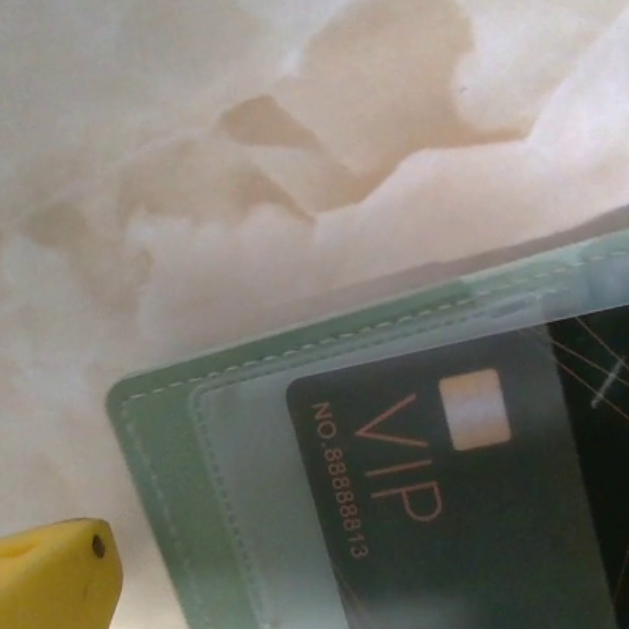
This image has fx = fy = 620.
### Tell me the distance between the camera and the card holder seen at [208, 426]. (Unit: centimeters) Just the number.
10

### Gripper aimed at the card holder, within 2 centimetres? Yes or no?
no

